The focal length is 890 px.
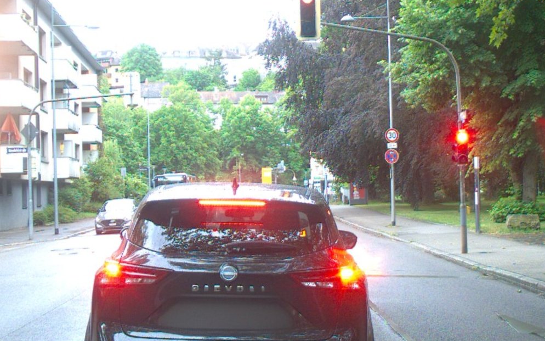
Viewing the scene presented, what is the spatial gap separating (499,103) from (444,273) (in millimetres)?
17492

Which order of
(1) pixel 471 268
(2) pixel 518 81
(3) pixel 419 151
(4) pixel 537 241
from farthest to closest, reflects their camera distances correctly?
(3) pixel 419 151 → (2) pixel 518 81 → (4) pixel 537 241 → (1) pixel 471 268

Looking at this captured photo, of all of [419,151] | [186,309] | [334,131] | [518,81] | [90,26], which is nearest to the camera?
[186,309]

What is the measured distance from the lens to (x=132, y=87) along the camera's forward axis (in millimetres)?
35387

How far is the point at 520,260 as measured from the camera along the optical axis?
65.4 feet

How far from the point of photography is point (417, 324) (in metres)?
10.8

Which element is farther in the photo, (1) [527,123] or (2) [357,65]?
(2) [357,65]

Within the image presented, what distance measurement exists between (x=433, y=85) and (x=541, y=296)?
18.5m

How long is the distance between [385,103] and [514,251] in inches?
831

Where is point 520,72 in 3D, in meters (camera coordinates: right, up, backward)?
(9.28, 3.48, -33.22)

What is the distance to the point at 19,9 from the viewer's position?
43622mm

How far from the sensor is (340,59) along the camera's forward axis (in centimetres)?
5896

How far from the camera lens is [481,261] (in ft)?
66.5

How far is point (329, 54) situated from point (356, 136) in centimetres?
1455

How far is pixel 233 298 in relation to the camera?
5075mm

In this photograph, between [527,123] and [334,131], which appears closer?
[527,123]

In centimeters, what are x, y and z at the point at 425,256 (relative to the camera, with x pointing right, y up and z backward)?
(395, -211, -2280)

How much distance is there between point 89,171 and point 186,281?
199 ft

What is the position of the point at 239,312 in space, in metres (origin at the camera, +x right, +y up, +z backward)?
(-0.19, -0.78, -5.09)

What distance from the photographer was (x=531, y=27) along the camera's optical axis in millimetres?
32491

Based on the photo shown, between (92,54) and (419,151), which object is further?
(92,54)

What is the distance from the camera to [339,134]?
5485cm

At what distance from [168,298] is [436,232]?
28411mm
